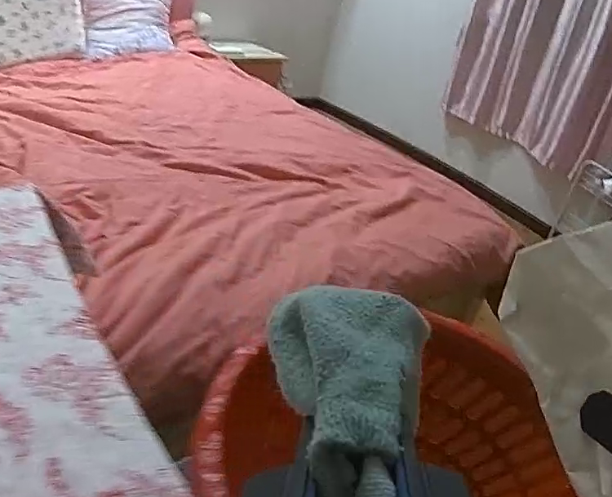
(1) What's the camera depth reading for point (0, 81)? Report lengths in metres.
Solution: From the viewpoint of this photo, point (0, 81) is 1.55 metres away.
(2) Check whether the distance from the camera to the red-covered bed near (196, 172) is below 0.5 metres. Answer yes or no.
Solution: No.
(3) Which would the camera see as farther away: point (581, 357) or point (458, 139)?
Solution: Between point (581, 357) and point (458, 139), the more distant from the lens is point (458, 139).
